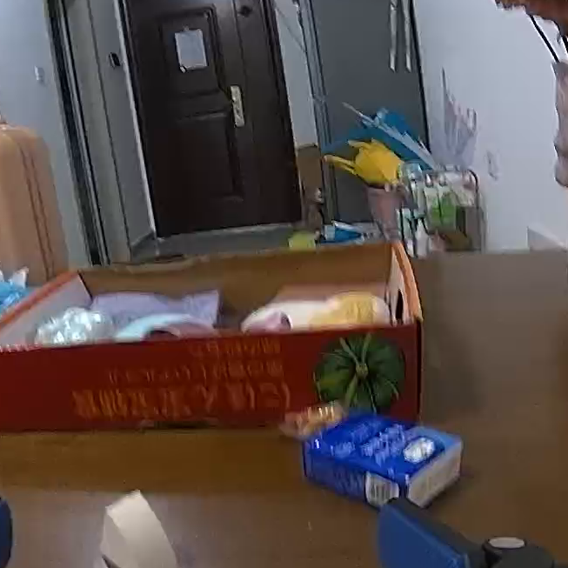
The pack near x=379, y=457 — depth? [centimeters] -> The distance from the camera to the pack near x=379, y=457 is 32.6 cm.
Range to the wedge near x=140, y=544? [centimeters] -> The wedge near x=140, y=544 is at a depth of 27.6 cm.
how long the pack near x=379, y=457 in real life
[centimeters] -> The estimated length of the pack near x=379, y=457 is 8.9 cm.
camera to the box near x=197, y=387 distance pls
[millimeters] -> From where the picture was taken, the box near x=197, y=387 is about 430 mm away.
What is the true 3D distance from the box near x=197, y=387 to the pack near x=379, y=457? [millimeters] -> The box near x=197, y=387 and the pack near x=379, y=457 are 145 mm apart.
